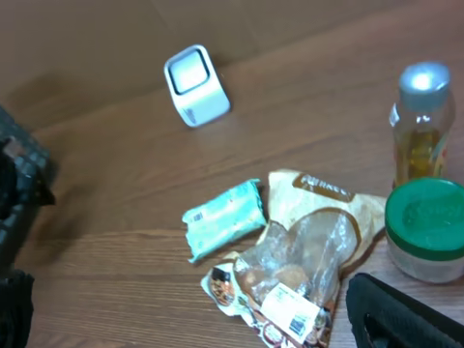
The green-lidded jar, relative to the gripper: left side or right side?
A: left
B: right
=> B
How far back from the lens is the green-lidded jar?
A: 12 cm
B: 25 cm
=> B
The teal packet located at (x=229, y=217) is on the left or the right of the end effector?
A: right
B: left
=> A
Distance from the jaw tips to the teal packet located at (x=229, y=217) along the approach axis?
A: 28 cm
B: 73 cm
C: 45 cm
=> A
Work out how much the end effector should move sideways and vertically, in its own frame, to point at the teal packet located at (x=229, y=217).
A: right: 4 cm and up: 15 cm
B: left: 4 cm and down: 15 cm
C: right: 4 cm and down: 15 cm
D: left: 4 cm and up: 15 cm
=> C
